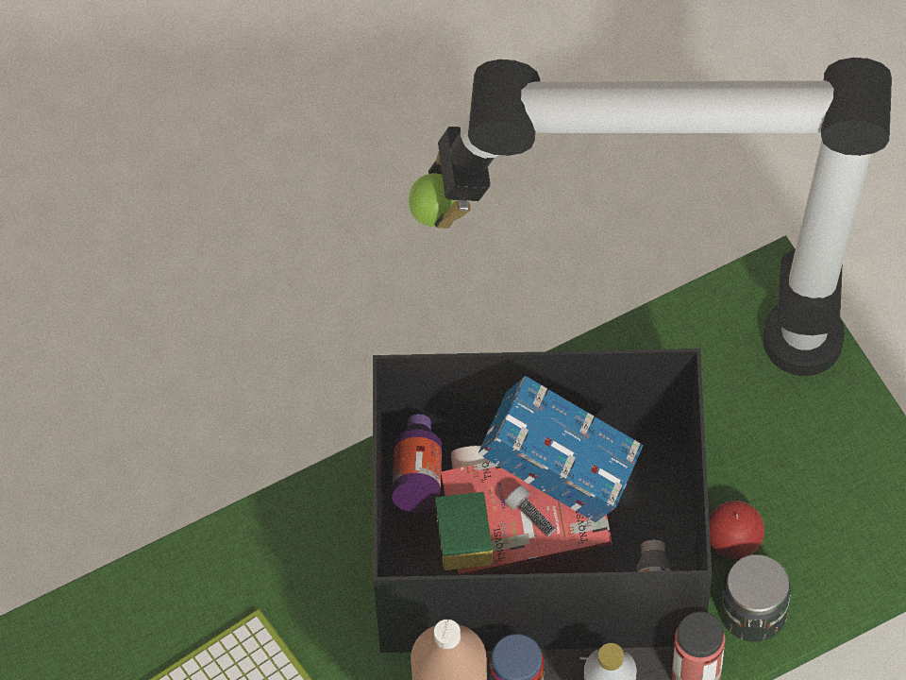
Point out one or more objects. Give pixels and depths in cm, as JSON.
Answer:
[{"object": "bolt", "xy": [528, 509], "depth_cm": 442.4}, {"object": "sponge", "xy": [463, 531], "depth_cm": 439.2}]

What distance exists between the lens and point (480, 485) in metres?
4.467

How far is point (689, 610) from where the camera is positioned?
4.381 m

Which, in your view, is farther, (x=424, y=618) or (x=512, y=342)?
(x=512, y=342)

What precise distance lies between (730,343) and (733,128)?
566 mm

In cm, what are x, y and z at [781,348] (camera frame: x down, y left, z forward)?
(1.0, -42.0, 463.1)

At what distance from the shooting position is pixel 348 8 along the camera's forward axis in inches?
224.53

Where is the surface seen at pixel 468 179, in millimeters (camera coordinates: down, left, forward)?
(-190, -19, 4321)

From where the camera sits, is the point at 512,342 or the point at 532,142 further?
the point at 512,342

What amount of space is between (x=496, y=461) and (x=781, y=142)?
1347 mm

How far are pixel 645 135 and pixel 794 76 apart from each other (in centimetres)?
25.5

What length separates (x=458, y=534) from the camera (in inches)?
172.82

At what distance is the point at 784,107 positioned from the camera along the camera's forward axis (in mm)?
4140

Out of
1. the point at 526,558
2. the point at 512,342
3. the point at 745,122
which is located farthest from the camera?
the point at 512,342

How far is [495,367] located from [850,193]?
498mm

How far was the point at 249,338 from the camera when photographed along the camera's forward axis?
543.4 centimetres

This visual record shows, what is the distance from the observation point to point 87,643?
4.498 metres

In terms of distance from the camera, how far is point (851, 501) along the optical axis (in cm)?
456.8
